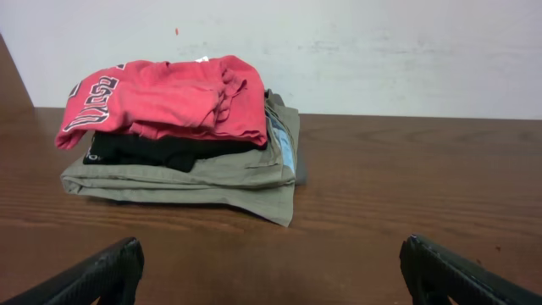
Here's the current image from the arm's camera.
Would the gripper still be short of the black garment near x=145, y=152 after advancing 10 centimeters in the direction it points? yes
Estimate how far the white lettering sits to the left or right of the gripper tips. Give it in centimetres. left: 22.3
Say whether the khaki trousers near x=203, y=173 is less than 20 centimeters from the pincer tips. no
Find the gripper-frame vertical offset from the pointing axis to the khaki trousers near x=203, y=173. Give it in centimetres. down: 9.7
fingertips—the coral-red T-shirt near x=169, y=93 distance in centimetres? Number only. 29.8
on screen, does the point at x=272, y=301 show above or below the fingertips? below
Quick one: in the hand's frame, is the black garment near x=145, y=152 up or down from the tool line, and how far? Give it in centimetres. down: 7.1
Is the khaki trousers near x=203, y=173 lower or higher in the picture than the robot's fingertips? higher
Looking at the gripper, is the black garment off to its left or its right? left
